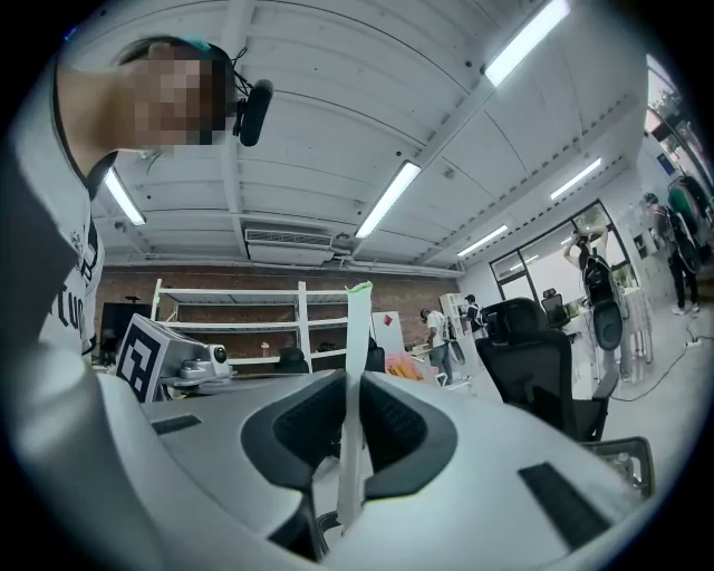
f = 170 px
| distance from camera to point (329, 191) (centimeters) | 178.4 |
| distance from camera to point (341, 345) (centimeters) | 252.5 |
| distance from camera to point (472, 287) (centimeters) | 396.9 |
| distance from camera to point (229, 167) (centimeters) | 107.2 |
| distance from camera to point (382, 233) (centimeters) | 275.6 |
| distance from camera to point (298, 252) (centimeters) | 232.2 |
